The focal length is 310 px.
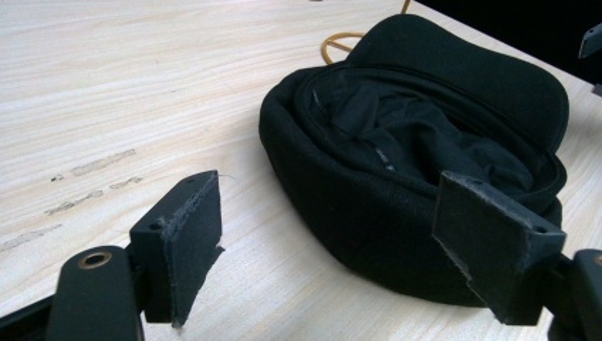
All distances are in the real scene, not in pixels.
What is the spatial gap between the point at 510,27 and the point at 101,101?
4.513ft

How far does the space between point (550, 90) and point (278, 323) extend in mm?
273

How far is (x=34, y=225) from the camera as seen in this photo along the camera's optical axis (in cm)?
17.0

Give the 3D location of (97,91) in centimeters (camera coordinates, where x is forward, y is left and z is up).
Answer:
(25.4, 16.9, 6.6)

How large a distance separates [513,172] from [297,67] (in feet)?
0.765

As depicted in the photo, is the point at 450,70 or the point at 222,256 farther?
the point at 450,70

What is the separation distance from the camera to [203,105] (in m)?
0.269

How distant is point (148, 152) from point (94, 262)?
0.174 m

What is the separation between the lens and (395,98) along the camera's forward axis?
0.270 m

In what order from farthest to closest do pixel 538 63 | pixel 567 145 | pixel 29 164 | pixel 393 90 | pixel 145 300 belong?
pixel 538 63 > pixel 567 145 > pixel 393 90 > pixel 29 164 > pixel 145 300

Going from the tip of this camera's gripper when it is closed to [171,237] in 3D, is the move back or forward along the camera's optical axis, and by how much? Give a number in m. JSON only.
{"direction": "back", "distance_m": 0.048}

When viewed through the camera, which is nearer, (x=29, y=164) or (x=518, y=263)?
(x=518, y=263)

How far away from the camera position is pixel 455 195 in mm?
89

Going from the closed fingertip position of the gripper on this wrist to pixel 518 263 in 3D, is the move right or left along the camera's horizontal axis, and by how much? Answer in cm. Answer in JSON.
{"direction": "right", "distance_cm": 3.9}

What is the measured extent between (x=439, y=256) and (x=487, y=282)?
86mm

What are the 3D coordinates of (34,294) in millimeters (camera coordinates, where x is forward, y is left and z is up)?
(147, 128, -60)

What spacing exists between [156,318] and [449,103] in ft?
0.928

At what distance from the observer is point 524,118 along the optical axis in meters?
0.254

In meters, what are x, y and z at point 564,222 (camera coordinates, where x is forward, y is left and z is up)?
(0.253, -0.218, -0.043)

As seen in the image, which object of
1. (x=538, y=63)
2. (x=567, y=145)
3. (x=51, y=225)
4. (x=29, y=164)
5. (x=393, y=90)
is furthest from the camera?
(x=538, y=63)

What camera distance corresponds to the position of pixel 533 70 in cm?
25.8

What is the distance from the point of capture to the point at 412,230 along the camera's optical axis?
15.5 centimetres

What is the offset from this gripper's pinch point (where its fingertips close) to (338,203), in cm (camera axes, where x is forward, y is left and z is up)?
(6.0, -1.1, -1.1)

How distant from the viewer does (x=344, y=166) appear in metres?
0.169

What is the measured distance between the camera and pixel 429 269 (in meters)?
0.164

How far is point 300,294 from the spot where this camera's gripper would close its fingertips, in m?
0.086

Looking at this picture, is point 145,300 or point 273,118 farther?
point 273,118
